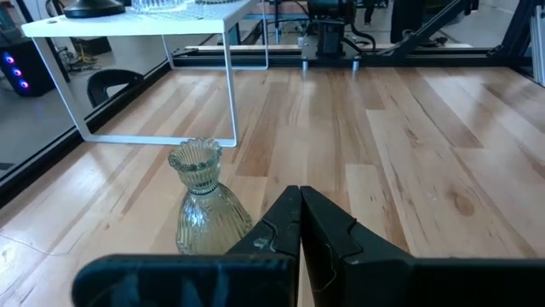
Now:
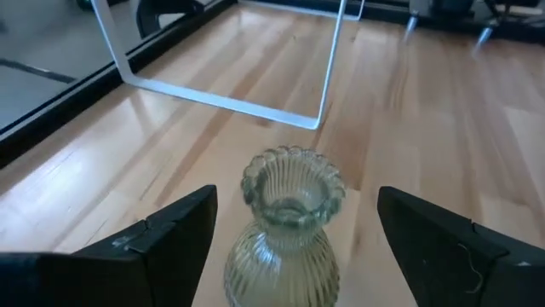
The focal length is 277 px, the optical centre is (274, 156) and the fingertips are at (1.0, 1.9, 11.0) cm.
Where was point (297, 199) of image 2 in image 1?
[200, 162]
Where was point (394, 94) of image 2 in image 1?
[292, 114]
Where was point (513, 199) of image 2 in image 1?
[365, 162]
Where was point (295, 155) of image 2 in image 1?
[197, 144]
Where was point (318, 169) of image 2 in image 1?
[209, 146]
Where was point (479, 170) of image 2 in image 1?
[345, 150]
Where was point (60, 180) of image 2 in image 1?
[41, 214]
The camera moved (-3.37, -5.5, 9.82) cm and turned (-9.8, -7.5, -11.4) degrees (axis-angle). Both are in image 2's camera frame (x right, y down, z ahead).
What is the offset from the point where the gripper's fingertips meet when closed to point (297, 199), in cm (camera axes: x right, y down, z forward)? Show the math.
Same point in image 1: (200, 162)
Lens distortion: small
Corrected for the turn = (200, 162) rotated by (9.8, 7.5, 11.4) degrees = (242, 104)
Shift in y = 104 − 199 = -95 px
Pixels from centre = 104 − 156 = -52 px
Depth = (focal length × move down − pixels from centre × move ahead) / shift = (277 × (-5.5) − (-52) × 9.82) / (-95) = (-1523.5 − (-510.64)) / (-95) = -1012.86 / (-95) = 10.7 cm
Right of the camera = (x − centre x) × depth / focal length = (297 − 274) × 10.7 / 277 = 0.9 cm
Down from the camera = (y − centre y) × depth / focal length = (199 − 156) × 10.7 / 277 = 1.7 cm
Offset = (right, down, depth) − fingertips = (0.9, 1.7, 10.7) − (1.0, 1.9, 11.0) = (-0.1, -0.2, -0.3) cm
Would the fingertips close on that exact spot? yes
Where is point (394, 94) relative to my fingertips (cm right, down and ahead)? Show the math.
Same point in image 1: (292, 114)
Lens distortion: small
Corrected for the turn = (292, 114) rotated by (9.8, 7.5, 11.4) degrees = (344, 71)
Shift in x = 344 − 394 = -50 px
Pixels from centre = 344 − 274 = 70 px
Depth = (focal length × move right − pixels from centre × move ahead) / shift = (277 × (-3.37) − 70 × 9.82) / (-50) = (-933.49 − 687.4) / (-50) = -1620.89 / (-50) = 32.4 cm
Right of the camera ≈ 14.2 cm
Down from the camera ≈ -7.4 cm
Offset = (right, down, depth) − fingertips = (14.2, -7.4, 32.4) − (1.0, 1.9, 11.0) = (13.2, -9.3, 21.4) cm
Would the fingertips close on that exact spot? no
